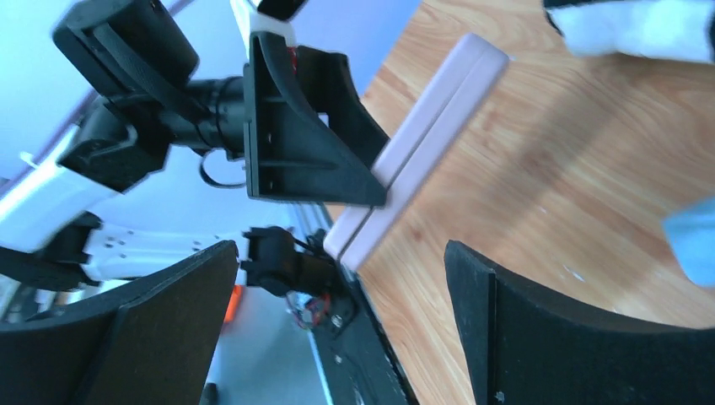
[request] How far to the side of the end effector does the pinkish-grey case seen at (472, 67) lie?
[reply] right 69 millimeters
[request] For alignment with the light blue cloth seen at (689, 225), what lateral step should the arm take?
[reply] right 243 millimeters
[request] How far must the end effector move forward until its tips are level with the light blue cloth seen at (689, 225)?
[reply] roughly 70 millimeters
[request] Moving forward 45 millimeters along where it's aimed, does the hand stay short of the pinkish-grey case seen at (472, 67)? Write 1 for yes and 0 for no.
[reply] 1
